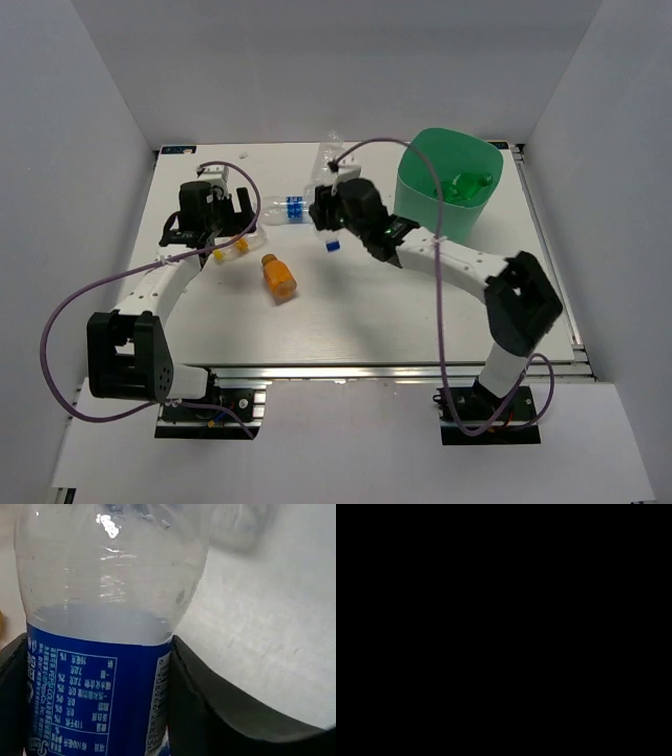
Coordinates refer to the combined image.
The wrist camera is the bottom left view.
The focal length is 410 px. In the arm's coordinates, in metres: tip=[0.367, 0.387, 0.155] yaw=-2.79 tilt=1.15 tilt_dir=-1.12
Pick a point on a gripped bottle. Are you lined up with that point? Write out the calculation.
Gripped bottle: pixel (98, 688)
Going straight down, the gripper lands at: (100, 645)
Gap right in the picture ≈ 0.008 m
Gap up in the picture ≈ -0.018 m
Picture right, in the arm's axes = (cos(yaw), sin(yaw)) = (cos(-2.79), sin(-2.79)) = (-0.939, -0.344)
Picture up, in the arm's axes = (-sin(yaw), cos(yaw)) = (0.344, -0.939)
Move = gap right × picture right + gap up × picture up = 0.008 × (-0.939, -0.344) + (-0.018) × (0.344, -0.939) = (-0.014, 0.014) m
Goal = tip + move = (0.367, 0.387) + (-0.014, 0.014) = (0.353, 0.401) m
Distance to move = √((-0.014)² + 0.014²) = 0.01980 m
Lined up (within 0.02 m)? 0.01980 < 0.02, so yes
